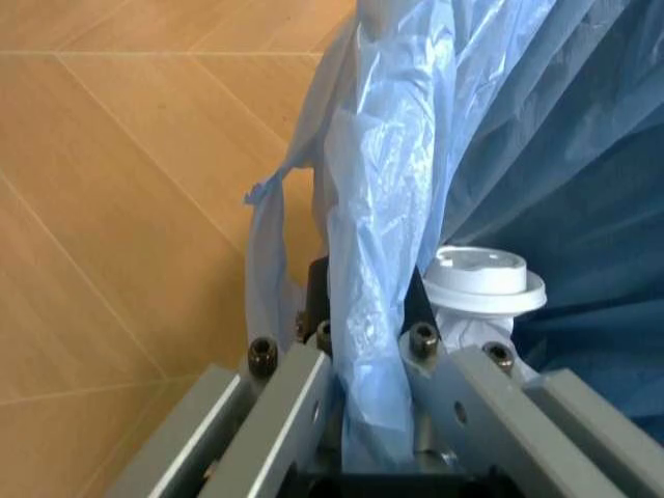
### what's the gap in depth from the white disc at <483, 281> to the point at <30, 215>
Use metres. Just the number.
0.203

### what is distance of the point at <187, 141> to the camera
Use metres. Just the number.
0.495

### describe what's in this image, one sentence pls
A gripper is at a bunched-up, translucent blue plastic bag above a wood-look floor, with a white cup lid and darker blue material on the right.

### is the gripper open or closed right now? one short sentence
It looks closed on the material between its fingers.

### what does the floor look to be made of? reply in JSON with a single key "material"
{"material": "wood or wood-look flooring"}

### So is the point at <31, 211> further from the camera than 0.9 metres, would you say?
no

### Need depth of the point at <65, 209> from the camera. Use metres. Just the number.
0.423

